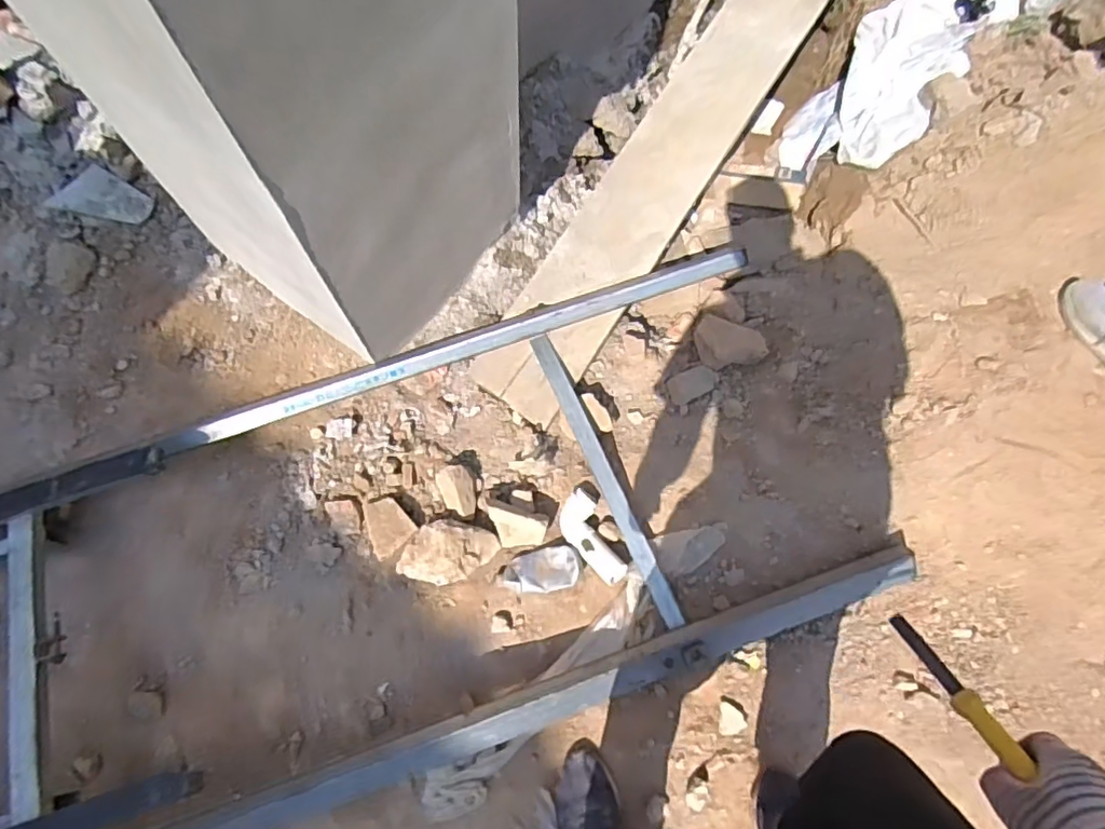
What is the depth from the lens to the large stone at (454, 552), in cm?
123.1
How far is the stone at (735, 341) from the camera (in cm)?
139.5
